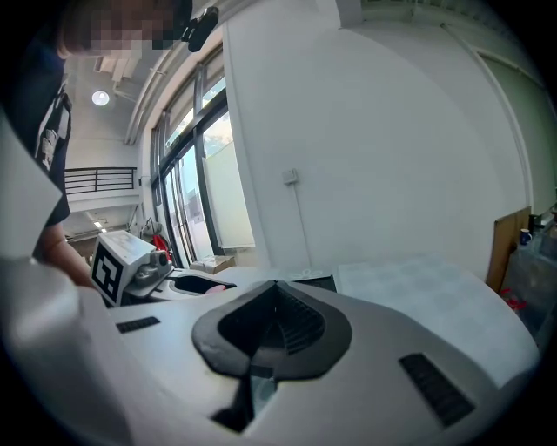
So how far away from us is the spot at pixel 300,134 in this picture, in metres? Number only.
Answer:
0.700
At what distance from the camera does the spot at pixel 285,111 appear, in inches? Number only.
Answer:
28.0
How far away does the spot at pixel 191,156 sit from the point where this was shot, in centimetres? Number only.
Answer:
172.5
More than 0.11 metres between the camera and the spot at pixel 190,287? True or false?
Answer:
True
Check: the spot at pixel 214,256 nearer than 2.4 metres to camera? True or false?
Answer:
True
